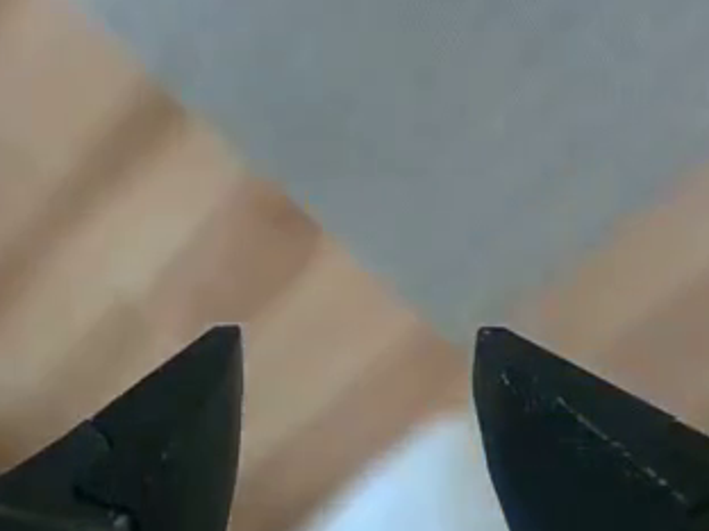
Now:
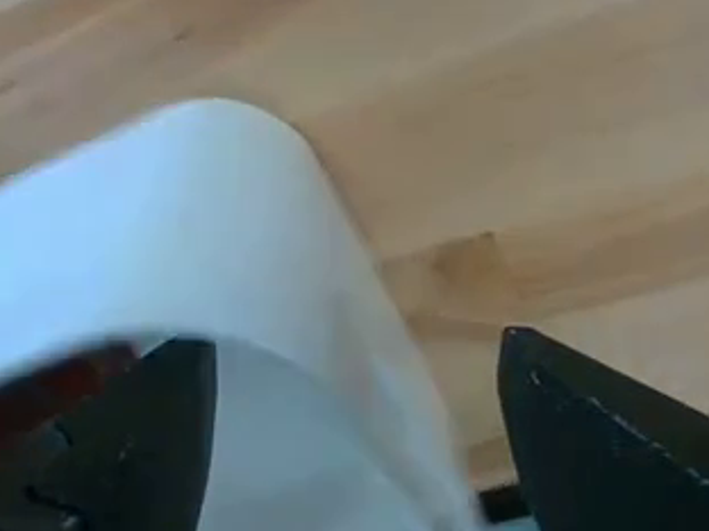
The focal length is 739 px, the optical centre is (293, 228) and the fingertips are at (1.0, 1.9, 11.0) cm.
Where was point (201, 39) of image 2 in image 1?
[434, 380]
